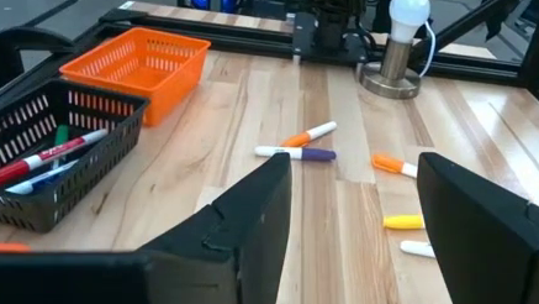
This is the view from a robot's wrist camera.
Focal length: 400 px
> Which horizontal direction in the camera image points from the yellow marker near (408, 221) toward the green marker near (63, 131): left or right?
Left.
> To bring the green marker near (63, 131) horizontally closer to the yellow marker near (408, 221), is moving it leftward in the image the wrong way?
Yes.
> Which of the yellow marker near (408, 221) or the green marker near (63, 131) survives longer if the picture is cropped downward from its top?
The yellow marker.
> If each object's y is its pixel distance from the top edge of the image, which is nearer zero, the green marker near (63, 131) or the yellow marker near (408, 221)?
The green marker.
